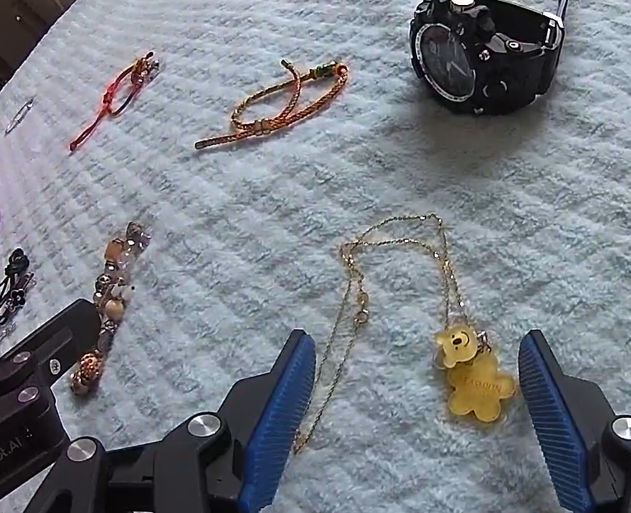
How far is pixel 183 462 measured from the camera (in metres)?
0.072

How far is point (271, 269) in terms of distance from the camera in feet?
0.549

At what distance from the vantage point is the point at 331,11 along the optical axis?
257 millimetres

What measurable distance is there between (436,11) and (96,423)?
0.741ft

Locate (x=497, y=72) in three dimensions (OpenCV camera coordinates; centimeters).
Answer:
(6.9, -7.3, 14.9)

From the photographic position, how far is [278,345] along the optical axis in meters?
0.151

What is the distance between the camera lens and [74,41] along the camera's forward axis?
476mm

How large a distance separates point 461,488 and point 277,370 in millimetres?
62

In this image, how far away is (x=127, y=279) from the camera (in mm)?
197

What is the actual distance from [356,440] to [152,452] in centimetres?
6.6

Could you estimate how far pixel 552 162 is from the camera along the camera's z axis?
0.475 ft

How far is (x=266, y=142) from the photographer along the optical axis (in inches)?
8.11

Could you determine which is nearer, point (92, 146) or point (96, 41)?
point (92, 146)

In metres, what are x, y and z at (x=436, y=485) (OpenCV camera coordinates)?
(0.032, 0.067, 0.110)

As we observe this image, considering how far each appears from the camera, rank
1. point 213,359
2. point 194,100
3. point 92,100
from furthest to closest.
point 92,100, point 194,100, point 213,359

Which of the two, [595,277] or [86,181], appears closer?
[595,277]

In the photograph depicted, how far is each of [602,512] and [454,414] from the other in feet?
0.216

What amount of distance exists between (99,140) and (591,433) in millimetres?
325

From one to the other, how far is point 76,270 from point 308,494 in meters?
0.177

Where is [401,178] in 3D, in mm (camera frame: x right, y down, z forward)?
(33, -31, 167)

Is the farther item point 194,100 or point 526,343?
point 194,100

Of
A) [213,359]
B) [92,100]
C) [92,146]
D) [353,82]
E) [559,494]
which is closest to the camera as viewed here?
[559,494]

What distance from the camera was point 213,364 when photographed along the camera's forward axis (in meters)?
0.157
